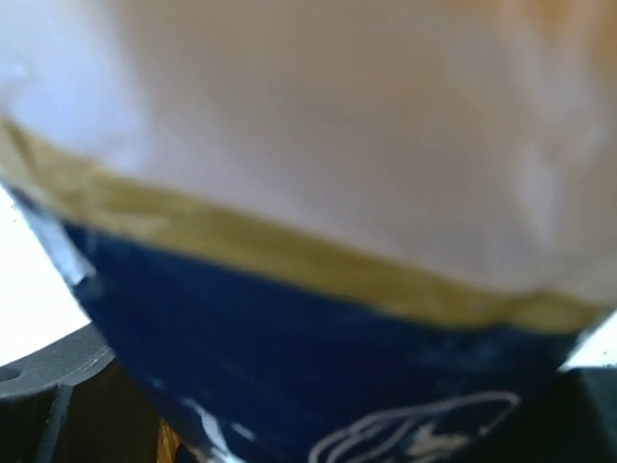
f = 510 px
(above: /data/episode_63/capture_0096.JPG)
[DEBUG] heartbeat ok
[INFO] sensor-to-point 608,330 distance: 198 millimetres.
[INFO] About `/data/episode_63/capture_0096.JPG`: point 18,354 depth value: 205 millimetres.
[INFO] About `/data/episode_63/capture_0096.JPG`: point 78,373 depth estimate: 69 millimetres.
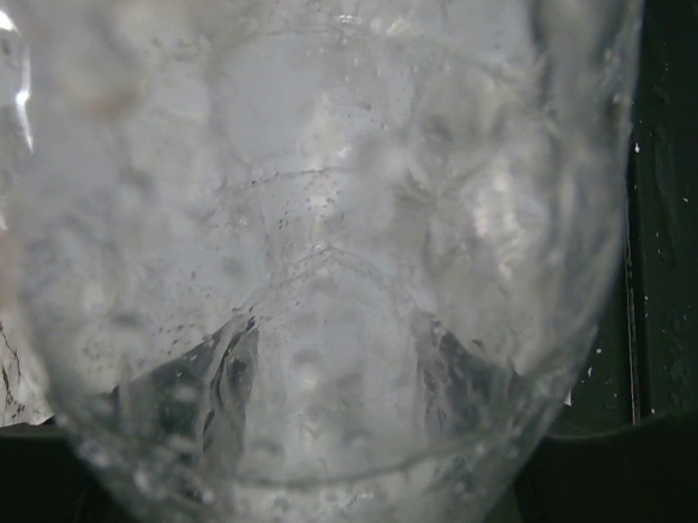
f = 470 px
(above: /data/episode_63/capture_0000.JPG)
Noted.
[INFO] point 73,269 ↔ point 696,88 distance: 354 millimetres.
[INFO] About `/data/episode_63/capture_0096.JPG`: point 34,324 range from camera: 210 millimetres.
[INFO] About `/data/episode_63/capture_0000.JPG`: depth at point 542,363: 240 millimetres.
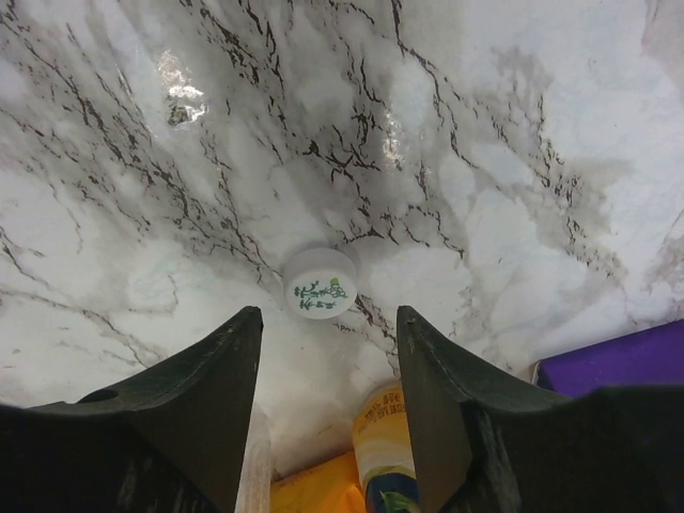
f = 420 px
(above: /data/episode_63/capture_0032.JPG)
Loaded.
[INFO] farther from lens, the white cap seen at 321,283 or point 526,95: The white cap seen at 321,283.
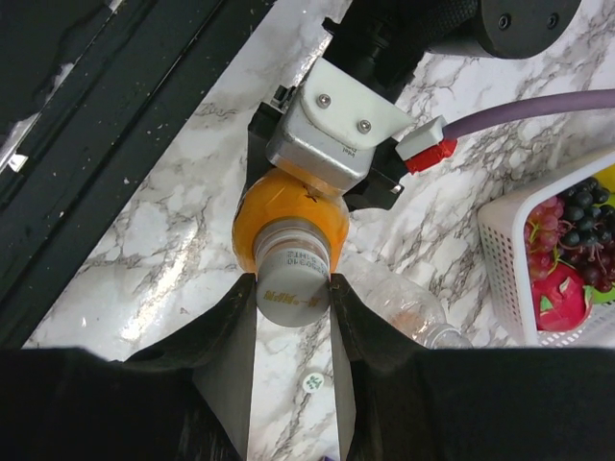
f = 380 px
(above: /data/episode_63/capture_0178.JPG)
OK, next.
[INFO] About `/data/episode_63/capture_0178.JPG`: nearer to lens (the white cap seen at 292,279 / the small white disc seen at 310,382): The white cap.
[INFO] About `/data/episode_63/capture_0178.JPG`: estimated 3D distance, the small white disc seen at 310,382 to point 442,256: 238 millimetres.
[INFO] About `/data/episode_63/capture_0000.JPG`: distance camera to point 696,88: 254 millimetres.
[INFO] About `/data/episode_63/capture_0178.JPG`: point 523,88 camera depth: 490 millimetres.
